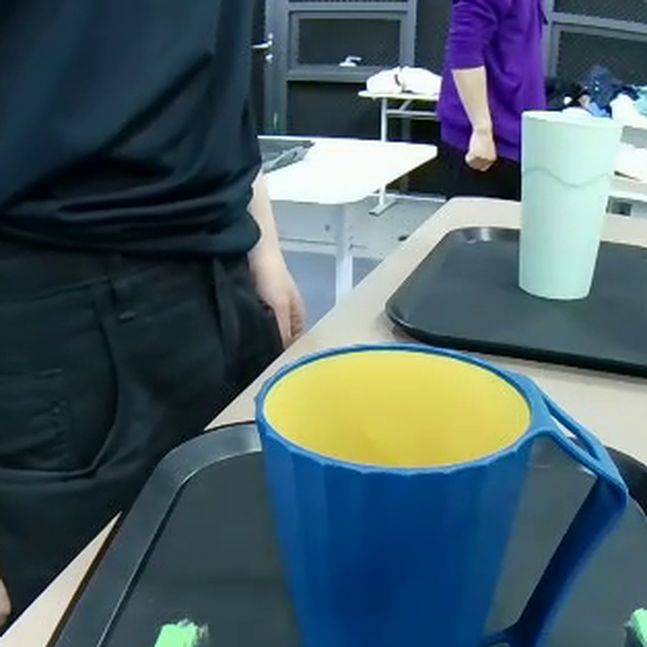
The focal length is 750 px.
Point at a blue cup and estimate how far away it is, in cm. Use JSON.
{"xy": [402, 489], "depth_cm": 16.9}
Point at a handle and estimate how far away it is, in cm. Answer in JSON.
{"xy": [608, 499], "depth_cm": 21.3}
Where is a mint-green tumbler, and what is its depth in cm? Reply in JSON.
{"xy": [571, 151], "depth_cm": 57.3}
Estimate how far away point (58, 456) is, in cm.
41.0
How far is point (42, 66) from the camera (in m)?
0.336
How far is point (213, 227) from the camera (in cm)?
47.4
